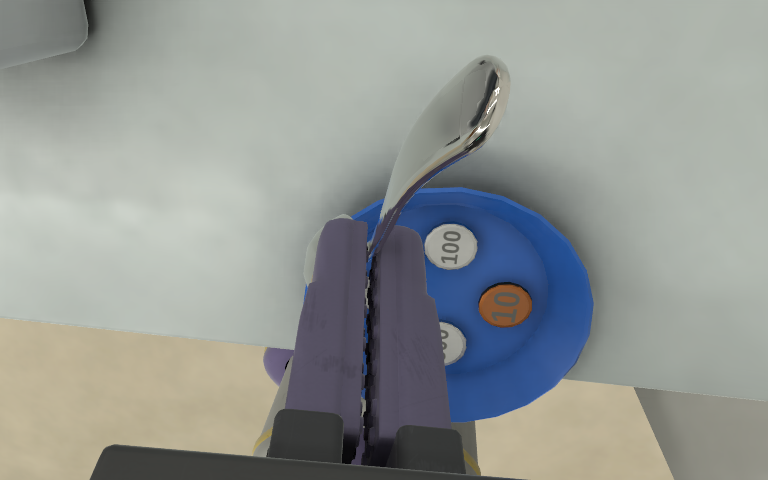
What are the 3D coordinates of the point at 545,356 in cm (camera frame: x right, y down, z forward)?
(7.2, 5.2, 23.3)

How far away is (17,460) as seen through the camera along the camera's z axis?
5.651ft

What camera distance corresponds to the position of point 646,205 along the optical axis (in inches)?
8.20

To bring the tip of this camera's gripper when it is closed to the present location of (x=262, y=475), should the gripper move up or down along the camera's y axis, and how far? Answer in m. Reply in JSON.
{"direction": "down", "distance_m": 0.027}

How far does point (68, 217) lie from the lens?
0.783 feet

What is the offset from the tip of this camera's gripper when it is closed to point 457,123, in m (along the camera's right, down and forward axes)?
(0.011, -0.013, -0.080)

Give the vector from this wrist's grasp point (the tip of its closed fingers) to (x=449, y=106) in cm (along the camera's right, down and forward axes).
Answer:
(1.0, -1.5, -7.8)

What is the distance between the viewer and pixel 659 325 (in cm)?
23.4

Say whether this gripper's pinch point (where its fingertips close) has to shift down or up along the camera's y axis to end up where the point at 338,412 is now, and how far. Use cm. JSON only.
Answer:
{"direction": "down", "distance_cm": 2.6}

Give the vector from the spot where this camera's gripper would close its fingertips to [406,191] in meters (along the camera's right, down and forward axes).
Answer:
(0.007, -0.008, -0.065)

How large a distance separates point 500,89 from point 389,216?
0.037m

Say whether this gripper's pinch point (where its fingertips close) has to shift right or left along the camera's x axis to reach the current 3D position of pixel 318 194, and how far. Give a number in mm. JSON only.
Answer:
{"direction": "left", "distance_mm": 24}

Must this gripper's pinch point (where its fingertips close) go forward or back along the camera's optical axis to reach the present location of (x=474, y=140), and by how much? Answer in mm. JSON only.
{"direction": "back", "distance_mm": 82}

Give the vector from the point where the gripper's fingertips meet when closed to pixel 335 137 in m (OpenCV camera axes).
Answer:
(-0.015, -0.043, 0.078)

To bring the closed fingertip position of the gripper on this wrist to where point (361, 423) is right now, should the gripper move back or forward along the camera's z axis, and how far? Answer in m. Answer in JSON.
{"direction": "back", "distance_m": 0.045}

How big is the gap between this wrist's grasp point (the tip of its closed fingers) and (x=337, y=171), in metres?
0.091

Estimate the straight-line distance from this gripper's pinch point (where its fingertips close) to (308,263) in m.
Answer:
0.027

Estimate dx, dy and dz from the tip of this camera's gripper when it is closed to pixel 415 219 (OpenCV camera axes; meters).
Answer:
(0.017, -0.010, 0.088)
